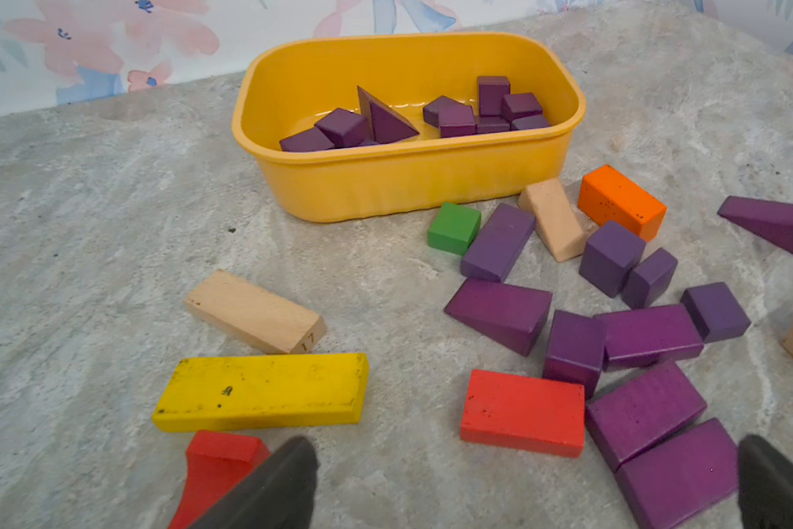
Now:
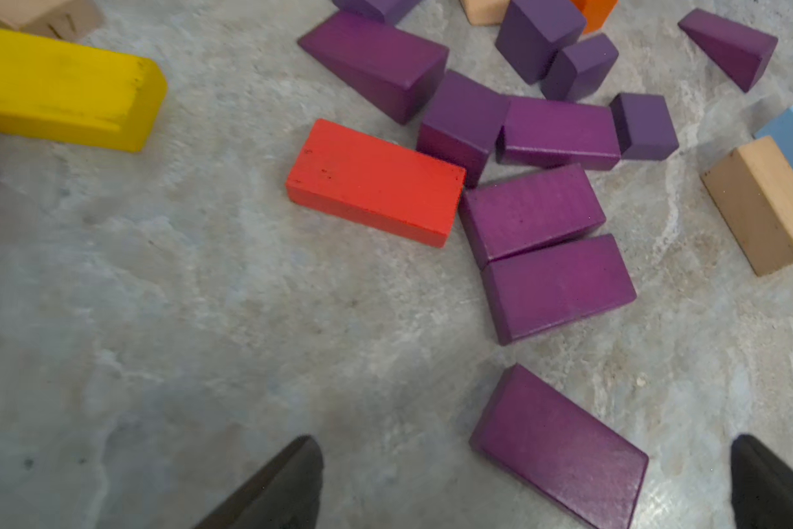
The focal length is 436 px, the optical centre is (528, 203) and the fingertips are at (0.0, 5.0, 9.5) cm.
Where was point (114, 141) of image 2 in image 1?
[347, 418]
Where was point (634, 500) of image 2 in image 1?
out of view
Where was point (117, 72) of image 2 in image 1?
[346, 367]
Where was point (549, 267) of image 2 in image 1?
[671, 460]
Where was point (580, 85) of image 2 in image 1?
[653, 292]
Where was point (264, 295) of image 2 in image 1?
[455, 525]
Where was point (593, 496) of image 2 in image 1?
out of view
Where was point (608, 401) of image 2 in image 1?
out of view
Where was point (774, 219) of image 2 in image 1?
out of view
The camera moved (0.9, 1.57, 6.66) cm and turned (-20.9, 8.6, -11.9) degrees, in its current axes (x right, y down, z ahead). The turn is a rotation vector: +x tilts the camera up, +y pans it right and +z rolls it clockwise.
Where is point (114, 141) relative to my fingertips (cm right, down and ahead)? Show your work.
Same point in image 1: (347, 418)
Lens distortion: small
Without the rotation = (347, 418) rotated by (20.9, -8.6, 11.9) degrees = (261, 207)
Shift in x = 261 - 114 = 147 px
Pixels from centre = 261 - 528 = -267 px
Depth = (focal length * move right - pixels from centre * move ahead) / shift = (436 * 0.9 - (-267) * 6.66) / 147 = (392.4 - (-1778.22)) / 147 = 2170.62 / 147 = 14.8 cm
Right of the camera = (x - centre x) * depth / focal length = (114 - 528) * 14.8 / 436 = -14.1 cm
Down from the camera = (y - centre y) * depth / focal length = (141 - 203) * 14.8 / 436 = -2.1 cm
Offset = (right, down, depth) - fingertips = (-14.1, -2.1, 14.8) - (0.0, 5.0, 9.5) = (-14.1, -7.1, 5.3) cm
Between the fingers? no
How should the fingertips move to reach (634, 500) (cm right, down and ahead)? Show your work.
Same point in image 1: out of view, so can't triangulate
Depth ~ 15.3 cm
Right of the camera ~ 3.7 cm
Down from the camera ~ 9.8 cm
Offset = (right, down, depth) - fingertips = (3.7, 9.8, 15.3) - (0.0, 5.0, 9.5) = (3.7, 4.8, 5.8) cm
Between the fingers? no
